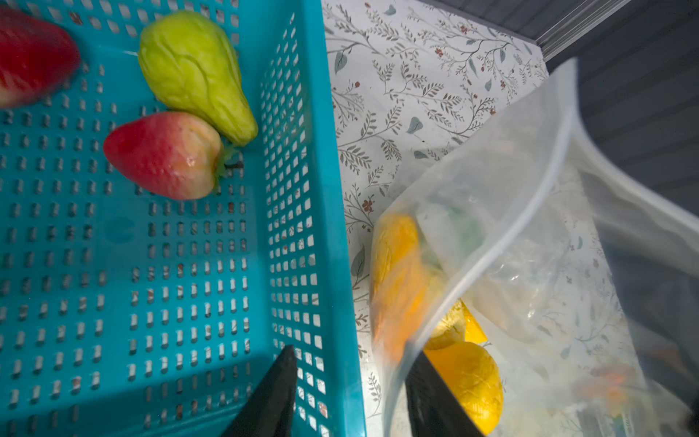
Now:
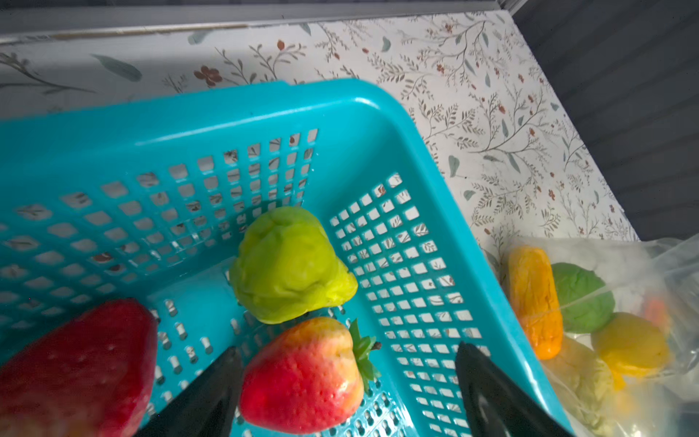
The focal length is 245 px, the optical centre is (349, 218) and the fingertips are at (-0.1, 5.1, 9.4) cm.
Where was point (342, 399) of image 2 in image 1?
[175, 158]
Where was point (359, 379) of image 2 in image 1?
[203, 165]
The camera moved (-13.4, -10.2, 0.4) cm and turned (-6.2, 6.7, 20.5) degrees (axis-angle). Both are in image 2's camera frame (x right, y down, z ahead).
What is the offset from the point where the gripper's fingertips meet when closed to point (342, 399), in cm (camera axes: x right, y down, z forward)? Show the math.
In image 1: (175, 158)
Lens distortion: small
Corrected for the turn = (175, 158) rotated by (6.2, -6.7, -20.5) degrees = (107, 201)
Disparity in x = 107 - 342 = -235 px
Pixels from centre = 107 - 349 = -242 px
Depth = (focal length * move right - pixels from centre * move ahead) / disparity = (245 * (-13.4) - (-242) * 0.4) / (-235) = (-3283 - (-96.8)) / (-235) = -3186.2 / (-235) = 13.6 cm
Right of the camera ≈ -0.4 cm
Down from the camera ≈ 9.4 cm
From the fingertips = (right, down, depth) - fingertips = (-0.4, 9.4, 13.6) - (-0.1, 5.1, 9.4) = (-0.3, 4.3, 4.2) cm
Between the fingers? no
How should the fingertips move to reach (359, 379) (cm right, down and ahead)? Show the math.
In image 1: (203, 165)
Lens distortion: small
Corrected for the turn = (203, 165) rotated by (6.2, -6.7, -20.5) degrees = (143, 198)
Disparity in x = 143 - 359 = -216 px
Pixels from centre = 143 - 349 = -206 px
Depth = (focal length * move right - pixels from centre * move ahead) / disparity = (245 * (-13.4) - (-206) * 0.4) / (-216) = (-3283 - (-82.4)) / (-216) = -3200.6 / (-216) = 14.8 cm
Right of the camera ≈ 0.6 cm
Down from the camera ≈ 9.1 cm
From the fingertips = (right, down, depth) - fingertips = (0.6, 9.1, 14.8) - (-0.1, 5.1, 9.4) = (0.7, 4.0, 5.4) cm
Between the fingers? no
